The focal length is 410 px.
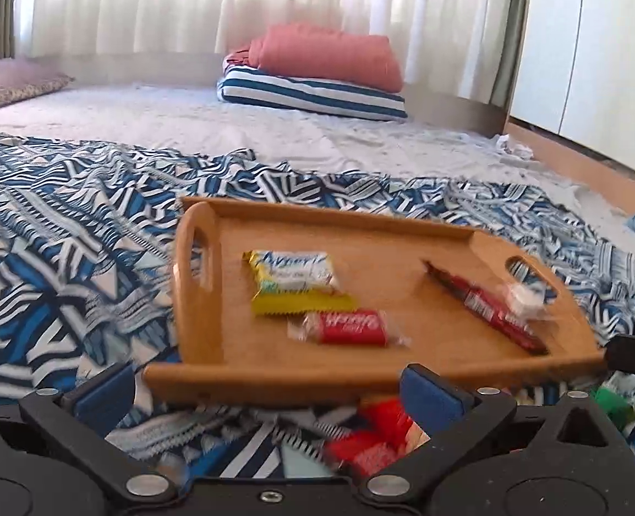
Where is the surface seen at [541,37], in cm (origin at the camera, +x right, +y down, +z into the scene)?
(95.8, -91.0, 134.4)

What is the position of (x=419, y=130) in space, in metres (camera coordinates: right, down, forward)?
(0.353, -0.430, 1.325)

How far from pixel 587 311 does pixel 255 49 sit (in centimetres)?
129.1

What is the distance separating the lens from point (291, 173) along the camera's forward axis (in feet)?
1.929

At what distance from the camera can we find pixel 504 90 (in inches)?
66.59

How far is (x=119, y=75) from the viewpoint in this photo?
1431 mm

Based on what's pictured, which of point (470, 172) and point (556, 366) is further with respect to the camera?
point (470, 172)

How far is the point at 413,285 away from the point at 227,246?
172 millimetres

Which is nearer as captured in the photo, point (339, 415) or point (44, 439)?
point (44, 439)

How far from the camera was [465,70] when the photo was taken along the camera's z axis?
1683 millimetres

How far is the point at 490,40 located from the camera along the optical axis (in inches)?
63.89

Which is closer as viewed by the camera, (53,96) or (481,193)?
(481,193)

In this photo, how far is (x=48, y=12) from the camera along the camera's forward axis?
3.927ft

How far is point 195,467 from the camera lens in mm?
172

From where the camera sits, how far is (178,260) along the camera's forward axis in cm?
26.3

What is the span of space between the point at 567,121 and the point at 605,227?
704mm

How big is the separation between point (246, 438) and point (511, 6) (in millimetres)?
2112

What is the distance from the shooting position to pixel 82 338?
223 mm

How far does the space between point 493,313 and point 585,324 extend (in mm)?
103

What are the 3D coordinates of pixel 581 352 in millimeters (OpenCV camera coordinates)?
(241, 82, 307)

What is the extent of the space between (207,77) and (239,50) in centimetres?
19.2

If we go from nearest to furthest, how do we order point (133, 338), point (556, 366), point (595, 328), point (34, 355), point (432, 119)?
point (34, 355)
point (133, 338)
point (556, 366)
point (595, 328)
point (432, 119)

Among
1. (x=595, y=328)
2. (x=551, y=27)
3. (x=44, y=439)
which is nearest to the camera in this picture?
(x=44, y=439)
